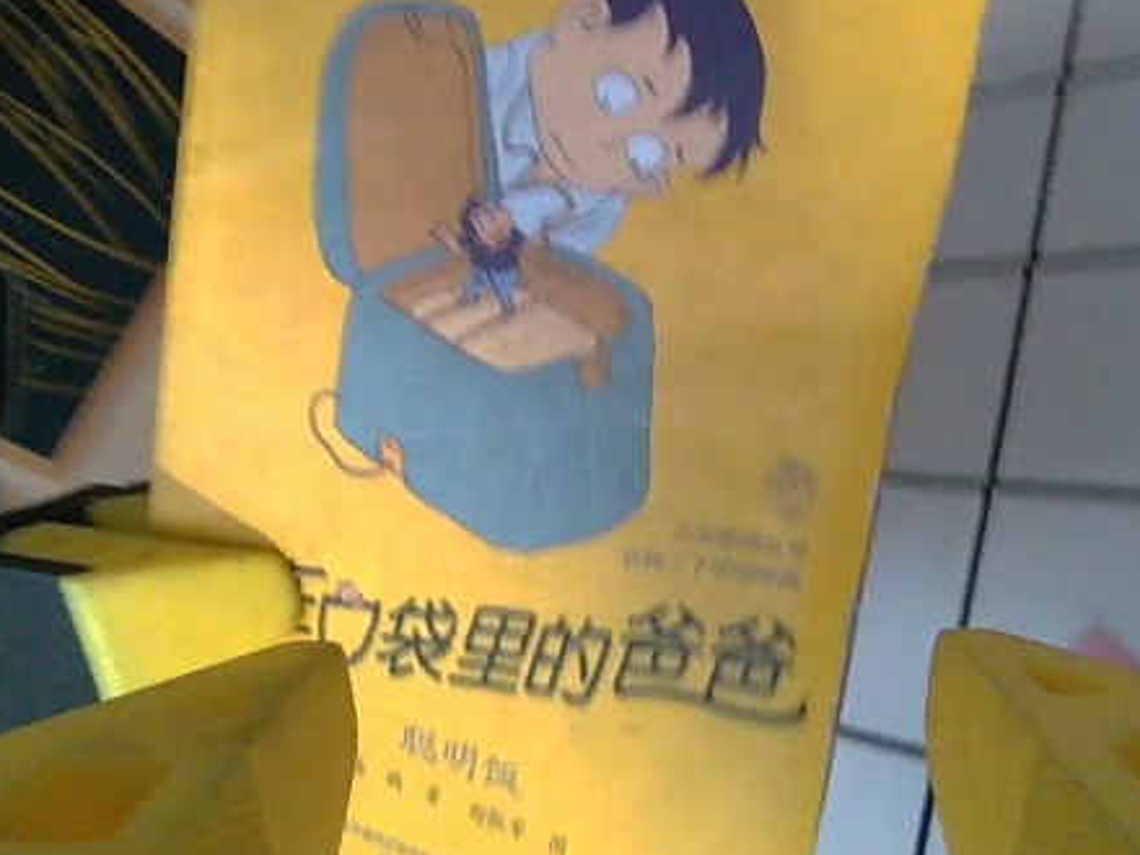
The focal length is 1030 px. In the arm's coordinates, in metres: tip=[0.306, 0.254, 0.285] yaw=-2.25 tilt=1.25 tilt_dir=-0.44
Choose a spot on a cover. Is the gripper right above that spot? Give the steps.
Cover: pixel (560, 252)
Going straight down, the gripper lands: below the picture
Offset right in the picture ≈ -0.027 m
Offset up in the picture ≈ 0.087 m
Picture right, in the arm's axes = (cos(yaw), sin(yaw)) = (cos(-2.25), sin(-2.25)) = (-0.628, -0.778)
Picture up, in the arm's axes = (-sin(yaw), cos(yaw)) = (0.778, -0.628)
Move = offset right * picture right + offset up * picture up = -0.027 * (-0.628, -0.778) + 0.087 * (0.778, -0.628) = (0.085, -0.034) m
New position = tip + move = (0.306, 0.254) + (0.085, -0.034) = (0.391, 0.220) m
Length of the move = sqrt(0.085^2 + (-0.034)^2) = 0.092 m
Lined up (within 0.02 m)? 0.092 >= 0.02, so no
